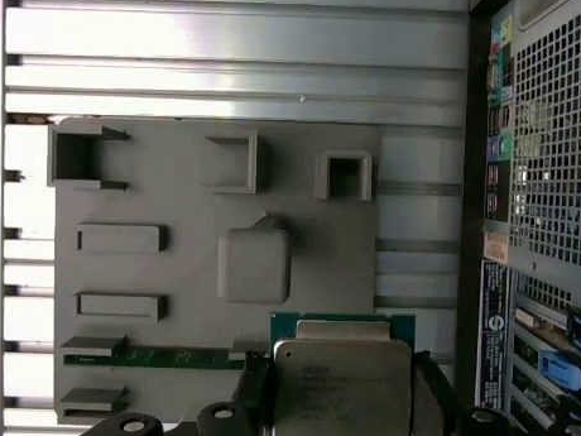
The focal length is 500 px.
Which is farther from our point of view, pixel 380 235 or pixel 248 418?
pixel 380 235

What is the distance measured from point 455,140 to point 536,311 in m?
0.13

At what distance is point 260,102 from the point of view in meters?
0.34

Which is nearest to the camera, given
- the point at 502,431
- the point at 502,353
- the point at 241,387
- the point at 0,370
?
the point at 502,431

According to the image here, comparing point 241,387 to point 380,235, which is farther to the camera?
point 380,235

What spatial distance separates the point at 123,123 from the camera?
13.40 inches

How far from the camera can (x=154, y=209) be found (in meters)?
0.34

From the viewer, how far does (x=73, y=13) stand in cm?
34.2

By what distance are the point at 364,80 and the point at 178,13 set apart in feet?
0.44

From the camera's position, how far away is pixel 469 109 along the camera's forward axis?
1.049ft

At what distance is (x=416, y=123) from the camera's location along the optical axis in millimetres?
338

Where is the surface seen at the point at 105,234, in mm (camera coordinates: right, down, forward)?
(-121, 11, 332)

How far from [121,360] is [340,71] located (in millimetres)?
239

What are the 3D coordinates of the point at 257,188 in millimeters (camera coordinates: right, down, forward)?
(-20, -18, 304)

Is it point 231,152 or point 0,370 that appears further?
point 0,370

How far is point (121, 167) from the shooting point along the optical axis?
341mm

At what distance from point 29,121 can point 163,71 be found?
100 mm

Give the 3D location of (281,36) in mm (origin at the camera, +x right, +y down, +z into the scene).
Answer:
(-6, -124, 337)

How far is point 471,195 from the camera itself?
0.32 m

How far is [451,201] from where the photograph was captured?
34.1 cm

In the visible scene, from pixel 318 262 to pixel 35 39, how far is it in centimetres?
24.6

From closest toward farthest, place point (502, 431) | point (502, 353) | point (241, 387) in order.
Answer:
point (502, 431)
point (241, 387)
point (502, 353)

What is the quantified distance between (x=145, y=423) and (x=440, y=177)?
0.28m
